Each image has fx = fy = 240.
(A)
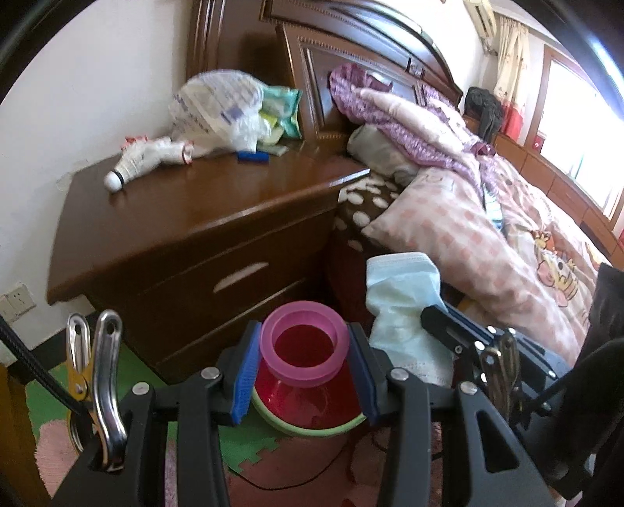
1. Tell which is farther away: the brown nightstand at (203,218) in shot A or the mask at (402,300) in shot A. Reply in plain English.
From the camera's viewpoint, the farther of the brown nightstand at (203,218) in shot A and the mask at (402,300) in shot A is the brown nightstand.
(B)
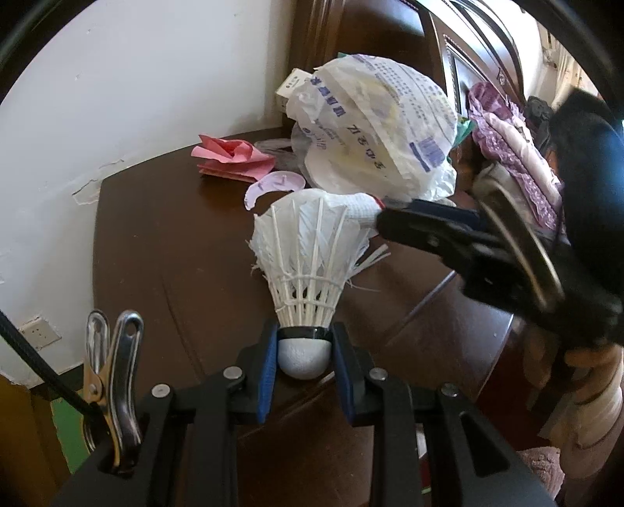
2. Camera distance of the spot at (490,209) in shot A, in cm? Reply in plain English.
The depth of the spot at (490,209) in shot A is 36.9 cm.
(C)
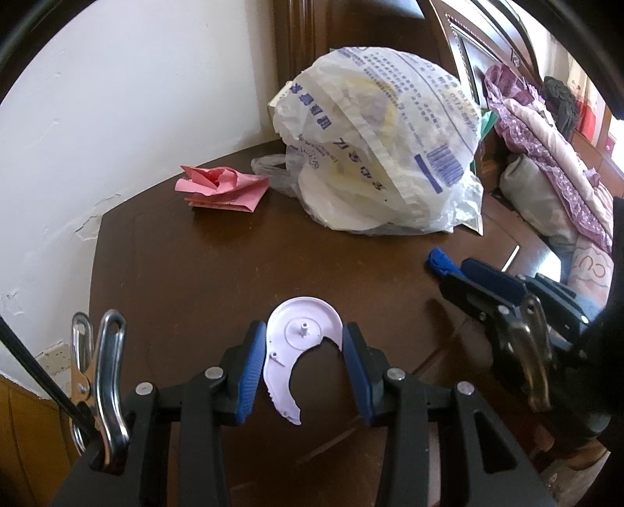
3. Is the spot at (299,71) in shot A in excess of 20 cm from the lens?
yes
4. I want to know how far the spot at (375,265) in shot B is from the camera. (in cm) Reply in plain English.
By my estimate, the spot at (375,265) in shot B is 17.1 cm from the camera.
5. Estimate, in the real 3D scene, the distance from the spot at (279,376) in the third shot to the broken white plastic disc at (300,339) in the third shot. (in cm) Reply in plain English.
The actual distance between the spot at (279,376) in the third shot and the broken white plastic disc at (300,339) in the third shot is close to 2.4 cm.
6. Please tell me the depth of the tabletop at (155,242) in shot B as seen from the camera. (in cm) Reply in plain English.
Measured from the camera, the tabletop at (155,242) in shot B is 16.4 cm away.
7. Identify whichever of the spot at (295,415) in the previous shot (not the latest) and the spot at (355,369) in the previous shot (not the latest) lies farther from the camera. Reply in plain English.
Of the spot at (295,415) in the previous shot (not the latest) and the spot at (355,369) in the previous shot (not the latest), the one farther from the camera is the spot at (295,415) in the previous shot (not the latest).
